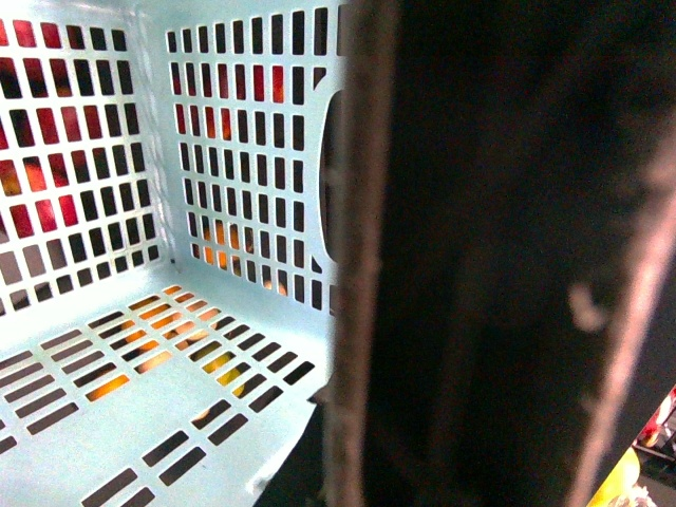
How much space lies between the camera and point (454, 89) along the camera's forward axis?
0.095 m

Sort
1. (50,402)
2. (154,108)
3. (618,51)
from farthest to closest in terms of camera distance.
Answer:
(154,108) → (50,402) → (618,51)

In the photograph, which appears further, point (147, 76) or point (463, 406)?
point (147, 76)

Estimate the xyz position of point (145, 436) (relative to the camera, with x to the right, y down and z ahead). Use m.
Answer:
(-0.101, 0.093, 0.220)

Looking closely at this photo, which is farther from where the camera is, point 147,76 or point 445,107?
point 147,76

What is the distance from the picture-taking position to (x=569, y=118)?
95 mm

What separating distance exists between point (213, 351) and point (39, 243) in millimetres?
129

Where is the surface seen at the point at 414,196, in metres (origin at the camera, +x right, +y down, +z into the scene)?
(0.018, -0.015, 0.099)

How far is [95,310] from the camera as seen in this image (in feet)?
0.978

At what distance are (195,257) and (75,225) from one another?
85 mm

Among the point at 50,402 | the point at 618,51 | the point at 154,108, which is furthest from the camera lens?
the point at 154,108

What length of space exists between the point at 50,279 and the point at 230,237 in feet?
0.394

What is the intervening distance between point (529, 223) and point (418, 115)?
0.120 feet

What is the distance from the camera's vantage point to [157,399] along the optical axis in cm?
23.9

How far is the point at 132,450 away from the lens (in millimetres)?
213

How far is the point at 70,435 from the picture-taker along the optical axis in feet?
0.714

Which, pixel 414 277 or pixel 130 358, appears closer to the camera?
pixel 414 277

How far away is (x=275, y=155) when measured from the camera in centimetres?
26.8

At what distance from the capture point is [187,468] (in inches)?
8.10

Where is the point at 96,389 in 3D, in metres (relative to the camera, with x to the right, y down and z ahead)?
(-0.140, 0.076, 0.243)

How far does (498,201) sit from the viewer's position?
0.323ft

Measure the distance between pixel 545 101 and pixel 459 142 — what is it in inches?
0.82

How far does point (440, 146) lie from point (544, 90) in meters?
0.026
